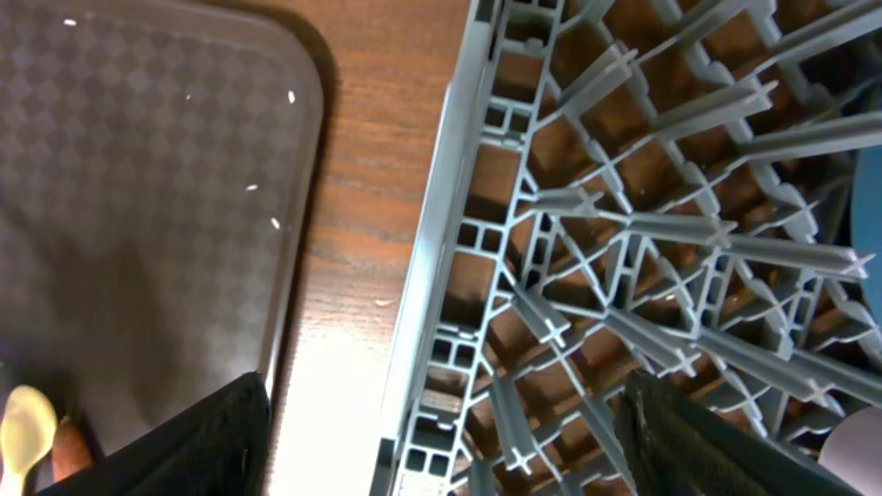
Lining up the fingers on the yellow spoon means moving them 25 centimetres left and 13 centimetres down.
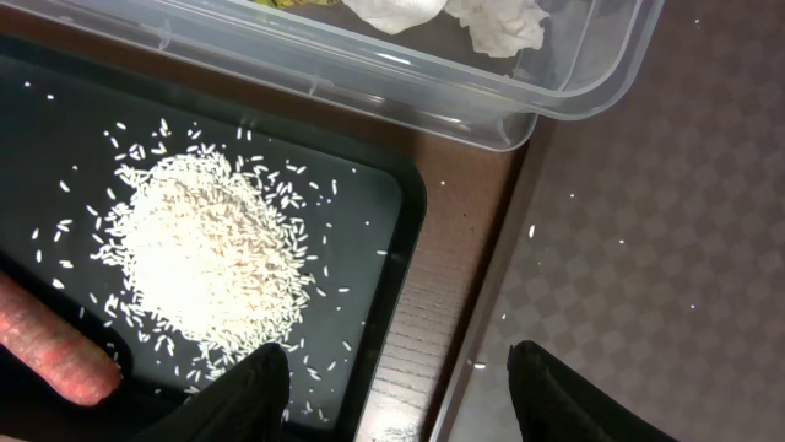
Lining up the fingers on the black tray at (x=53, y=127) means moving them 19 centimetres left and 2 centimetres up.
